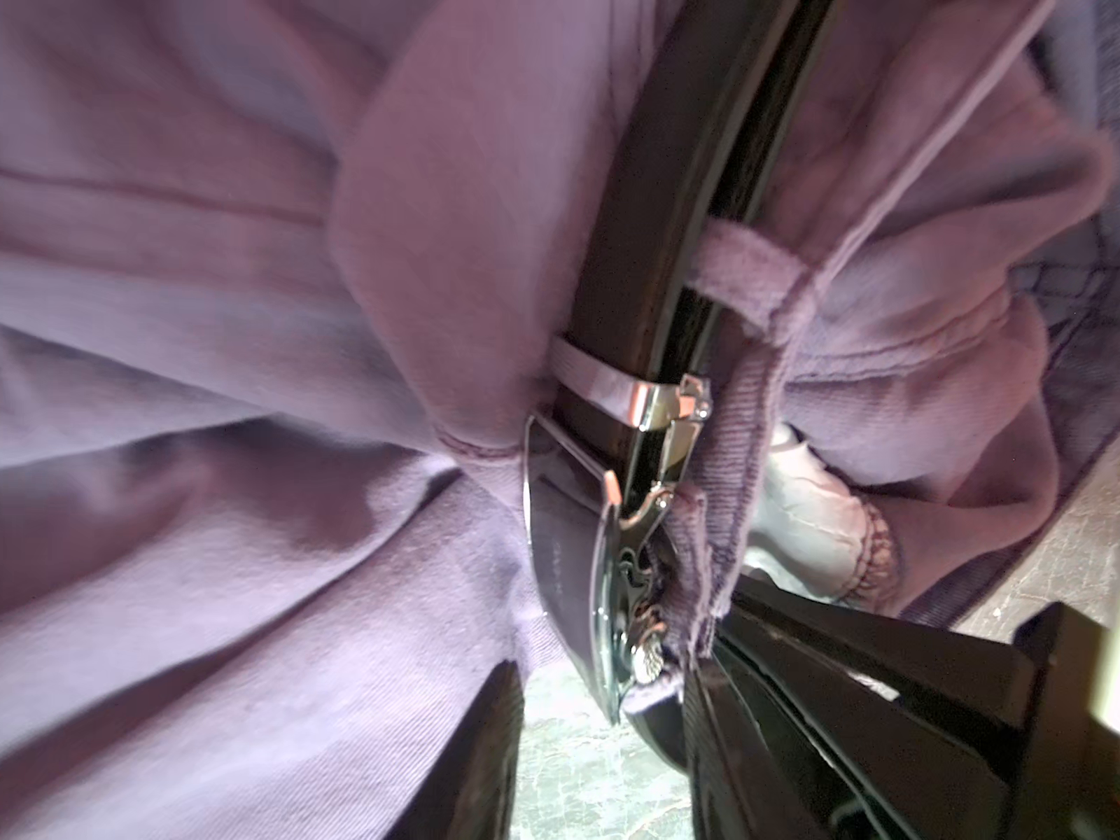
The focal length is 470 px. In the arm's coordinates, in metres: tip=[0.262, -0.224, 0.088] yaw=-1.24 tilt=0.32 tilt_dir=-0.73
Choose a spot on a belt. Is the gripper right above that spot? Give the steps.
Belt: at (610, 444)
Spot straight below the gripper: (594, 653)
Error right in the picture ≈ 0.003 m
Error up in the picture ≈ 0.045 m
Picture right, in the arm's axes = (cos(yaw), sin(yaw)) = (cos(-1.24), sin(-1.24)) = (0.325, -0.946)
Picture up, in the arm's axes = (-sin(yaw), cos(yaw)) = (0.946, 0.325)
Move = error right × picture right + error up × picture up = 0.003 × (0.325, -0.946) + 0.045 × (0.946, 0.325) = (0.044, 0.012) m
New position = tip + move = (0.262, -0.224) + (0.044, 0.012) = (0.306, -0.212) m
Distance to move = √(0.044² + 0.012²) = 0.046 m
Lined up (within 0.02 m)? 0.046 ≥ 0.02, so no
